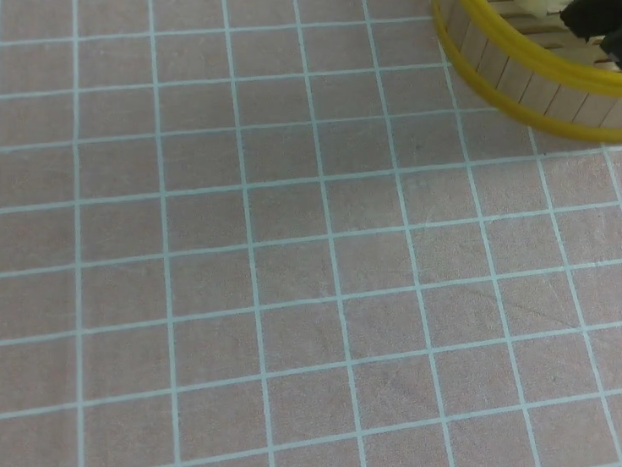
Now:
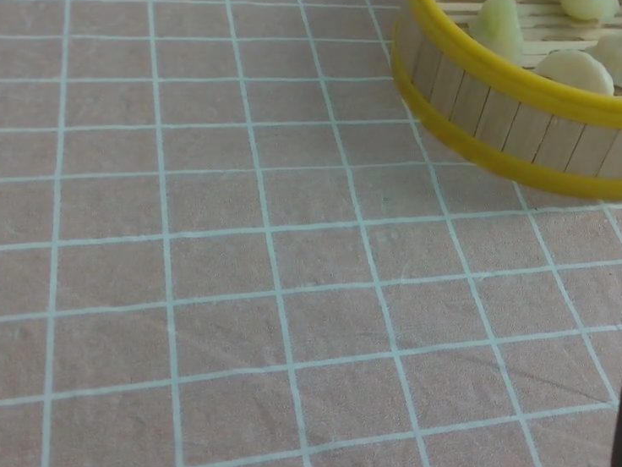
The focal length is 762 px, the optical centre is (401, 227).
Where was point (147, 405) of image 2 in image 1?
[239, 327]
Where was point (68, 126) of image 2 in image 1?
[160, 82]
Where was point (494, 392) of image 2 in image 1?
[490, 319]
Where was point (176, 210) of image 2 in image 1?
[250, 162]
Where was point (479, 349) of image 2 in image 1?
[482, 284]
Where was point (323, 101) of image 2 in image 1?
[369, 47]
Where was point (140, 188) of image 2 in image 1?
[222, 142]
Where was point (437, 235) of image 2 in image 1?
[458, 181]
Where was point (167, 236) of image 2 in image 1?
[245, 186]
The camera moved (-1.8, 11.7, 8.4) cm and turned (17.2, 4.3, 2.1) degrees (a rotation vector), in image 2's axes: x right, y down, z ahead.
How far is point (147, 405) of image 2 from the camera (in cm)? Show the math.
Same point in image 1: (239, 327)
Lens distortion: small
With the camera's turn undone = (239, 327) rotated by (-17.2, -4.3, -2.1) degrees = (168, 590)
Disparity in y = 590 - 405 = 185 px
Pixels from centre = 590 - 227 = 363 px
Depth = (focal length * move down - pixels from centre * move ahead) / disparity = (762 * 11.7 - 363 * 8.4) / 185 = (8915.4 - 3049.2) / 185 = 5866.2 / 185 = 31.7 cm
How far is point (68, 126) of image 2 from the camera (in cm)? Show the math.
Same point in image 1: (160, 82)
Lens distortion: small
With the camera's turn undone = (160, 82) rotated by (-17.2, -4.3, -2.1) degrees = (97, 322)
Disparity in y = 322 - 126 = 196 px
Pixels from centre = 322 - 227 = 95 px
Depth = (focal length * move down - pixels from centre * move ahead) / disparity = (762 * 11.7 - 95 * 8.4) / 196 = (8915.4 - 798) / 196 = 8117.4 / 196 = 41.4 cm
